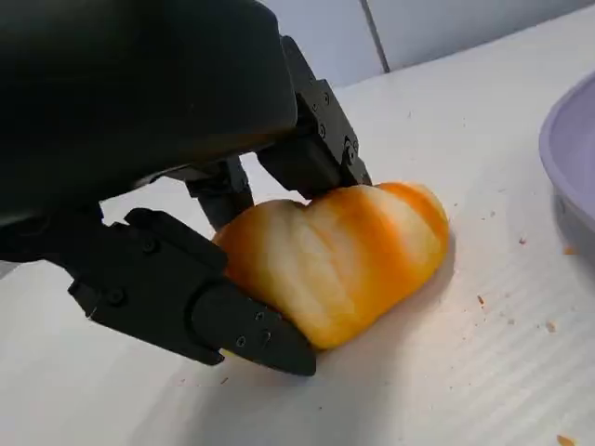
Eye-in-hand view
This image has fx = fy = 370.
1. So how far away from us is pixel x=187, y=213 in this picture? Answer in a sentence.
From the lens, pixel x=187, y=213 is about 35.5cm away.
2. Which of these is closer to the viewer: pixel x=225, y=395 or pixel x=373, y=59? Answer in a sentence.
Comparing pixel x=225, y=395 and pixel x=373, y=59, the smaller distance from the camera belongs to pixel x=225, y=395.
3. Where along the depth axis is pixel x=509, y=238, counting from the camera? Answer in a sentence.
From the lens, pixel x=509, y=238 is about 14.5cm away.
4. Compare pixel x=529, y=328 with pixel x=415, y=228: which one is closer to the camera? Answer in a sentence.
Pixel x=529, y=328 and pixel x=415, y=228 differ in depth, and the closer of them is pixel x=529, y=328.
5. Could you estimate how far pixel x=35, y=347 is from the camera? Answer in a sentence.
The z-distance from the camera to pixel x=35, y=347 is 25.0cm.
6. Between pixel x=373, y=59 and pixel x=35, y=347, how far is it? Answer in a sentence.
Pixel x=35, y=347 and pixel x=373, y=59 sit about 44.2cm from each other.
